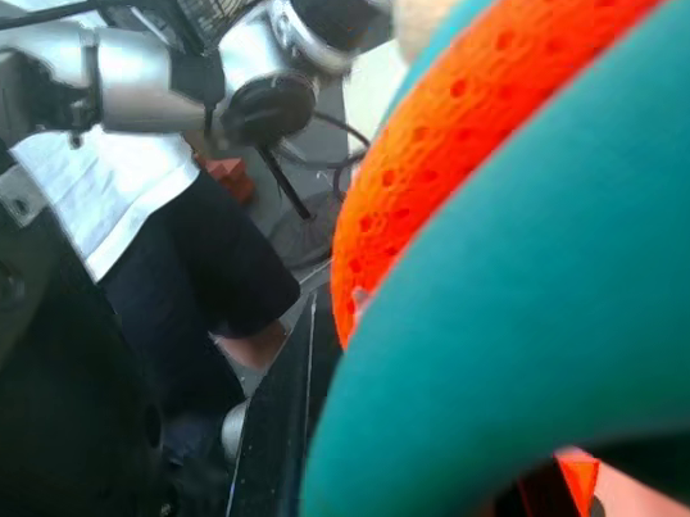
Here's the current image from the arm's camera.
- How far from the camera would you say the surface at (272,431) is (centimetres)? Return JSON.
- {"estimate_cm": 6.8}
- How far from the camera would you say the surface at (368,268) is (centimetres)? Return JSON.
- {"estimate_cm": 6.8}
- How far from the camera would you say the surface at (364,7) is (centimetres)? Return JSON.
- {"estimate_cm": 30.7}
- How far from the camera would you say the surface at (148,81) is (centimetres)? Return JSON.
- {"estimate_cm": 33.1}
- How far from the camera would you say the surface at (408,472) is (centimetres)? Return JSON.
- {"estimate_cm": 5.4}
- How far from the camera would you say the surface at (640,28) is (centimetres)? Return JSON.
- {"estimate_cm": 4.9}
